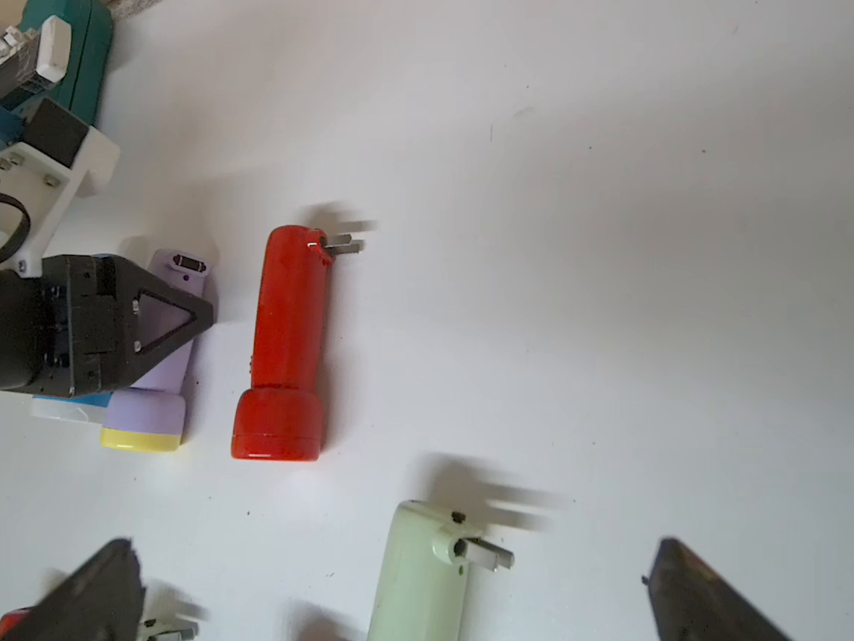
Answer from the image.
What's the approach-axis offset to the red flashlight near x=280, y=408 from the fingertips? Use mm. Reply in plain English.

140 mm along the approach axis.

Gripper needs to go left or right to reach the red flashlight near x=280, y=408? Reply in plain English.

Pretty sure it's left.

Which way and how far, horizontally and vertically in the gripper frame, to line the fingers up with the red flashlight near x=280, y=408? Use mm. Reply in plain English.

Go 59 mm to the left and 76 mm down.

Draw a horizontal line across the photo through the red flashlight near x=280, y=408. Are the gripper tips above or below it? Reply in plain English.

In the photo, the gripper tips are below the red flashlight near x=280, y=408.

